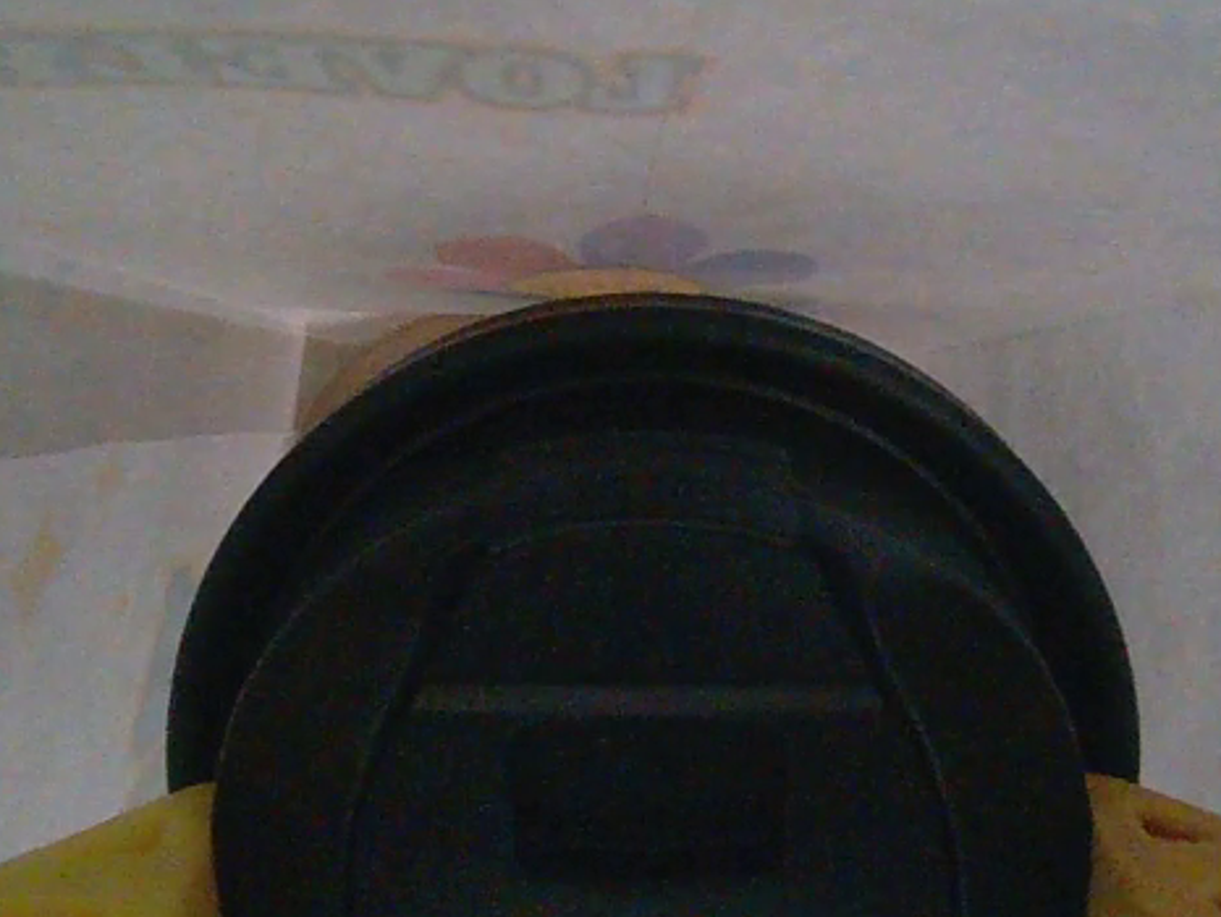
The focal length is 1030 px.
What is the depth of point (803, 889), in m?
0.077
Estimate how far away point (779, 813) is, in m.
0.075
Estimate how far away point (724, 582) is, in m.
0.072
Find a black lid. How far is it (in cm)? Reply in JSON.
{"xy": [666, 669], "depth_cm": 7.3}
